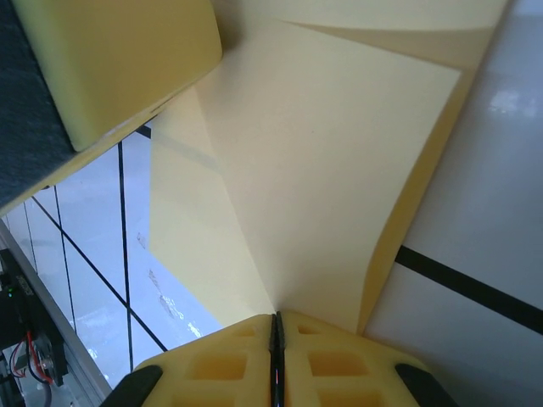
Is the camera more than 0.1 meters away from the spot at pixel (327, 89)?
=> No
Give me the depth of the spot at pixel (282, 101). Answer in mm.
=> I'd estimate 77 millimeters.
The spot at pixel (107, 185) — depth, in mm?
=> The spot at pixel (107, 185) sits about 161 millimeters away.
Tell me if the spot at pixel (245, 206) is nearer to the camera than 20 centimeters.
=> Yes
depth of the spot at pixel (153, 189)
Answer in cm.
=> Somewhere near 12.9 centimeters.
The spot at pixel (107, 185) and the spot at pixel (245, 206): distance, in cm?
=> Around 9.8 centimeters.
